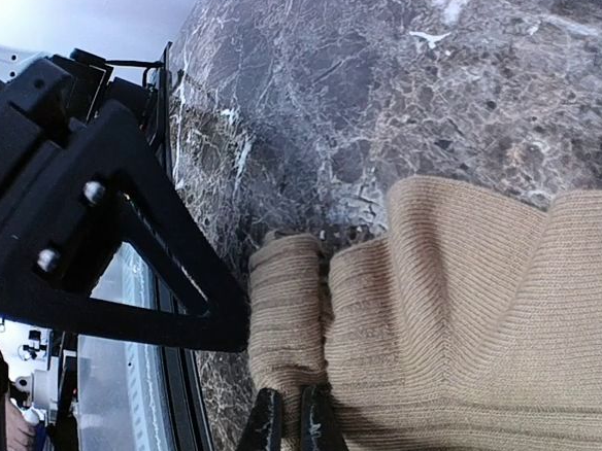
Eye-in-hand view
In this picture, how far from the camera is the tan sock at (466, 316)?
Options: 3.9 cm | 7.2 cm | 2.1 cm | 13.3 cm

7.2 cm

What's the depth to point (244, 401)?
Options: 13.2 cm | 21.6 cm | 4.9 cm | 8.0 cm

13.2 cm

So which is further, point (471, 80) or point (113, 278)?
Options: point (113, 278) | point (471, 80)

point (113, 278)

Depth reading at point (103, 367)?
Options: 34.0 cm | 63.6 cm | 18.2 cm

34.0 cm

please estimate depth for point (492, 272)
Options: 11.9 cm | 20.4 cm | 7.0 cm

7.0 cm

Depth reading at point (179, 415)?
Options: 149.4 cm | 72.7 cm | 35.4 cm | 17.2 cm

17.2 cm

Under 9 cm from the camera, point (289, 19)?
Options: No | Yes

No

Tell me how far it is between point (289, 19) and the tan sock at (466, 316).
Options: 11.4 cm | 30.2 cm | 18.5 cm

18.5 cm

